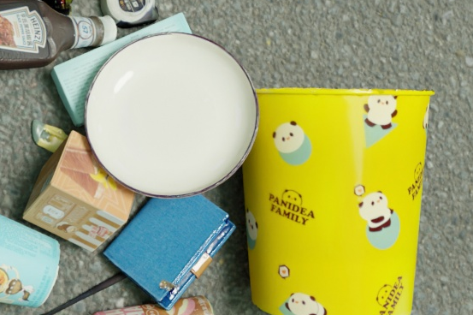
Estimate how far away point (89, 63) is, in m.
0.915
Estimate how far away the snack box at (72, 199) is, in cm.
89.1
